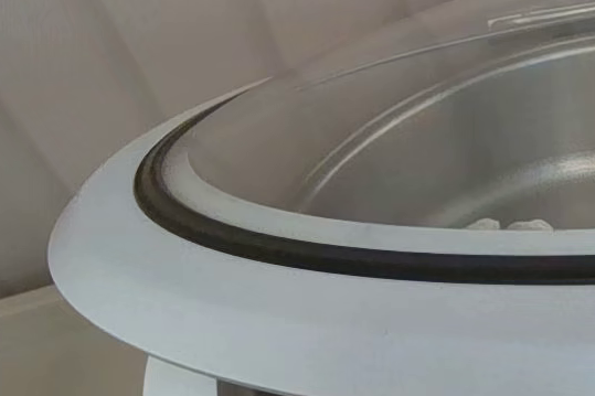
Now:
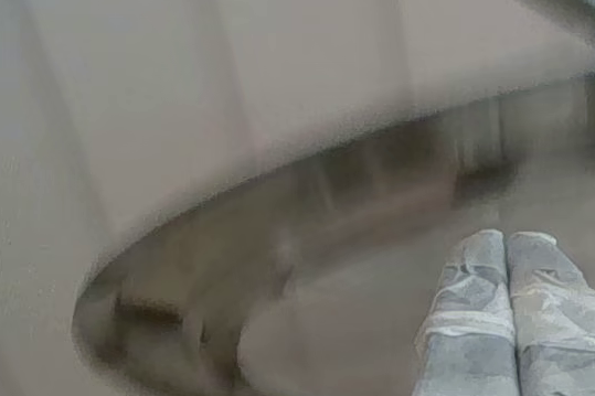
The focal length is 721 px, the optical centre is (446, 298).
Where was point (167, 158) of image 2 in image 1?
out of view
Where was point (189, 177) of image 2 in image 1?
out of view
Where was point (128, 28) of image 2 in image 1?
out of view
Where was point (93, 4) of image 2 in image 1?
out of view
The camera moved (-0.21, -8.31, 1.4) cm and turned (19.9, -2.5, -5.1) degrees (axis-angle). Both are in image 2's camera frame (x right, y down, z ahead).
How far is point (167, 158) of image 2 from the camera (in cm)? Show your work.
Same point in image 1: out of view, so can't triangulate
Depth ≈ 33.2 cm
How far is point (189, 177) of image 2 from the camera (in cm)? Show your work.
Same point in image 1: out of view, so can't triangulate
Depth ≈ 33.8 cm
